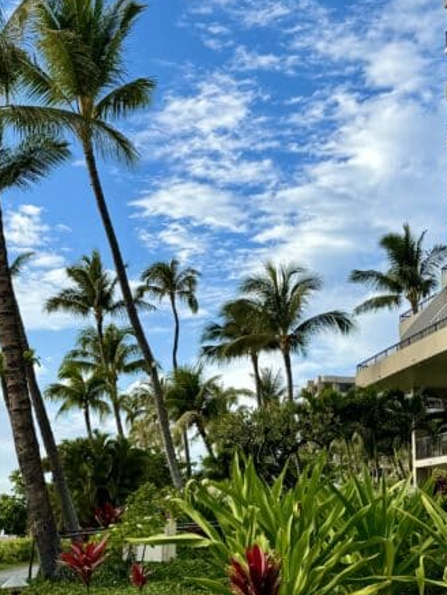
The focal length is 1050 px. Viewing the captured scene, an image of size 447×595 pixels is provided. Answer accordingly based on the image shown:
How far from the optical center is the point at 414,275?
5415 centimetres

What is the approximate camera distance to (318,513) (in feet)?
32.8

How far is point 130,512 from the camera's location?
2217 cm

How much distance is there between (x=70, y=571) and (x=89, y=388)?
40.7 meters

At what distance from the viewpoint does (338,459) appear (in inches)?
1631

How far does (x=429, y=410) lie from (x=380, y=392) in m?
4.63

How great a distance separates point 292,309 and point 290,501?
42.6 meters

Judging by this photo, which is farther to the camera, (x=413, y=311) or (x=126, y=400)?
(x=126, y=400)

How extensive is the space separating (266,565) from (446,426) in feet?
122

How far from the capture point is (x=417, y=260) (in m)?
54.5

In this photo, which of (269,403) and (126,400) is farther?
(126,400)

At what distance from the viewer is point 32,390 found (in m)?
26.8

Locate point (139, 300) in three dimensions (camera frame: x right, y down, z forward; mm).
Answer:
(-4381, 153, 54904)

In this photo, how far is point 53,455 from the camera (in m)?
24.2

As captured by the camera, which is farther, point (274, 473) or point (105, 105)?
point (274, 473)

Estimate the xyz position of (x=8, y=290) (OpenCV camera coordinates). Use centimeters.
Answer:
(-349, -11, 1708)

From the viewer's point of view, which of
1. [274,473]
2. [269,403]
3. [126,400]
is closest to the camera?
[274,473]

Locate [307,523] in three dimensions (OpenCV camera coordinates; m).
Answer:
(0.72, 1.93, 8.96)

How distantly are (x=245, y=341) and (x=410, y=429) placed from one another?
14.8 m

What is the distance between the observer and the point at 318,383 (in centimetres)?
6779

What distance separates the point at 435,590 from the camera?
14.0m

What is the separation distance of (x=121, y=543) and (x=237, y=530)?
28.0 feet

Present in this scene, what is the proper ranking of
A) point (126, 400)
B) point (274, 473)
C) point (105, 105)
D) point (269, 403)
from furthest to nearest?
point (126, 400) → point (269, 403) → point (274, 473) → point (105, 105)
